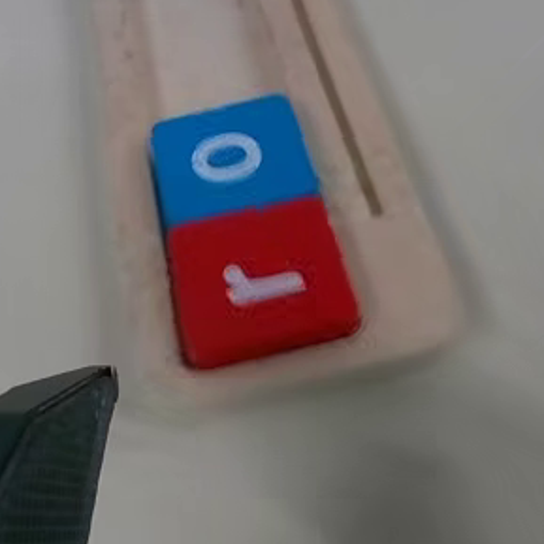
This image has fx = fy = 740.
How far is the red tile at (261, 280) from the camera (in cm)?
13.4
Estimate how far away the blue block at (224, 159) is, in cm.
15.2
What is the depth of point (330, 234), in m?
0.139
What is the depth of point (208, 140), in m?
0.153
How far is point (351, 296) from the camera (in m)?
0.133
